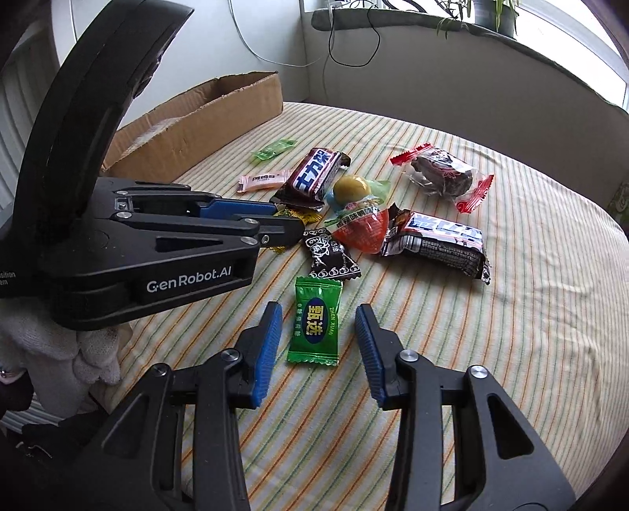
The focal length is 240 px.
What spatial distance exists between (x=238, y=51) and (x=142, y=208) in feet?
1.77

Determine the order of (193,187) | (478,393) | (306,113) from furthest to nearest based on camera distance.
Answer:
(306,113) → (193,187) → (478,393)

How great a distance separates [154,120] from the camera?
286 millimetres

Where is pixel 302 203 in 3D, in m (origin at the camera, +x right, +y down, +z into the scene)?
(-0.010, -0.032, 0.173)

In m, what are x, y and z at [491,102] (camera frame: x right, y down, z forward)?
(0.454, -0.377, 0.415)

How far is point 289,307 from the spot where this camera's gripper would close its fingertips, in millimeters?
17

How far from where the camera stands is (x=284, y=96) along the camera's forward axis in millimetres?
622

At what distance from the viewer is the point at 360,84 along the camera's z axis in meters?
0.59

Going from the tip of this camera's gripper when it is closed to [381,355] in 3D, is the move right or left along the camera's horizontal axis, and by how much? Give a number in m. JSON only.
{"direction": "right", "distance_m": 0.022}

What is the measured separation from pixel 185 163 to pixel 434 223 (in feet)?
0.82

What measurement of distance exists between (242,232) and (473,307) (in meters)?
0.14

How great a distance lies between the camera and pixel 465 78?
41.4 centimetres

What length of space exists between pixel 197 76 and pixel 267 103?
260 millimetres

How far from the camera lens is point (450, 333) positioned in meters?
0.11

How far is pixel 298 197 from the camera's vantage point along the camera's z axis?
17.5 centimetres

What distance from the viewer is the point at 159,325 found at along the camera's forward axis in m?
0.13

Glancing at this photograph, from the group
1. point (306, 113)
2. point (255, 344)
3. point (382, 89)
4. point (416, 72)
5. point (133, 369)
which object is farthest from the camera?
point (382, 89)

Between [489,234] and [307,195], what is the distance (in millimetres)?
145

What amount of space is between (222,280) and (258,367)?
34mm

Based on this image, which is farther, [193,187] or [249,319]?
[193,187]

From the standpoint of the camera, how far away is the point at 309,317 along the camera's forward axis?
0.395 ft

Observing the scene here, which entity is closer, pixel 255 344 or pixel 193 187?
pixel 255 344

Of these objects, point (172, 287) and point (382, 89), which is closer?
point (172, 287)

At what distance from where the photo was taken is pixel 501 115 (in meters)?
0.42

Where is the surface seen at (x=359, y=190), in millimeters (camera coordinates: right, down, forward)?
(31, -42, 171)

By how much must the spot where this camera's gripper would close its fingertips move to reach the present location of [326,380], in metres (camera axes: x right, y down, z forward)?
(0.004, 0.028, -0.023)

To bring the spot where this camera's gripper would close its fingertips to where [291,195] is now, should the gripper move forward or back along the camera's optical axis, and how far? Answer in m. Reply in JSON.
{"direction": "forward", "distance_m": 0.048}
